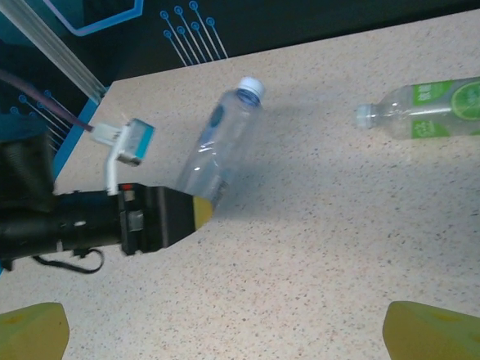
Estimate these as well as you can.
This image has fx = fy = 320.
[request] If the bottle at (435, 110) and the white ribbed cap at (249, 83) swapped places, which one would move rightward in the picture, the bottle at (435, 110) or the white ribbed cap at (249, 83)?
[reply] The white ribbed cap
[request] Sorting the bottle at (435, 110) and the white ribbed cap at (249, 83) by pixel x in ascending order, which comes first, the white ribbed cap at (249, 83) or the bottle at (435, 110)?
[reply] The white ribbed cap
